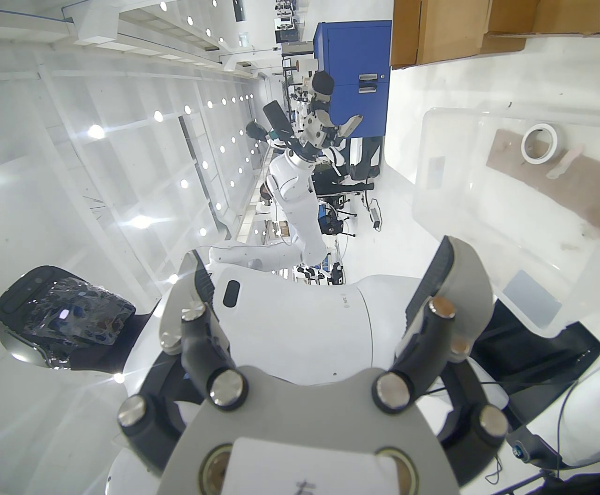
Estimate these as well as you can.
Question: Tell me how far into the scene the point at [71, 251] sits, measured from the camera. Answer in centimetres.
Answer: 279.3 cm

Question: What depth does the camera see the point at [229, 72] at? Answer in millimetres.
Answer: 6900 mm

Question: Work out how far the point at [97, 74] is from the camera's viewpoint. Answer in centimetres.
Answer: 324.1 cm

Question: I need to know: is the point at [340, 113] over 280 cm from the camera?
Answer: no

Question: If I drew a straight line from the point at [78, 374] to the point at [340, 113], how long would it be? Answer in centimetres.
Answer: 430.6 cm

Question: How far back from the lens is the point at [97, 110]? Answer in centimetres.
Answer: 326.7 cm

